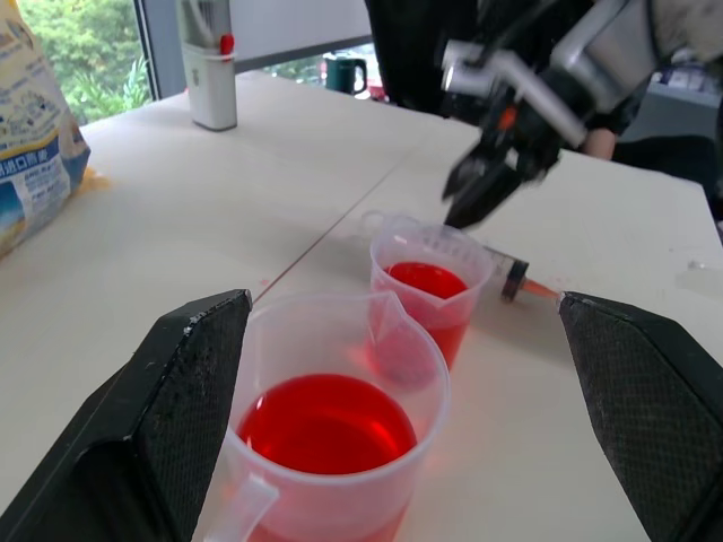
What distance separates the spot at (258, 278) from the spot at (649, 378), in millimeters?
324 mm
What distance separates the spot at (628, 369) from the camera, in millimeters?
75 mm
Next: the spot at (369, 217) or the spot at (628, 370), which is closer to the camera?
The spot at (628, 370)
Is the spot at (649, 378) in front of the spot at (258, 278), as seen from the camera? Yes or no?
Yes
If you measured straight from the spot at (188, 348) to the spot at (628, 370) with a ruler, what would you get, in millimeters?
73 mm
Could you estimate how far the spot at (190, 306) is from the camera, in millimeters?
84 mm
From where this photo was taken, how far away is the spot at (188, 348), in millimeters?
70 mm
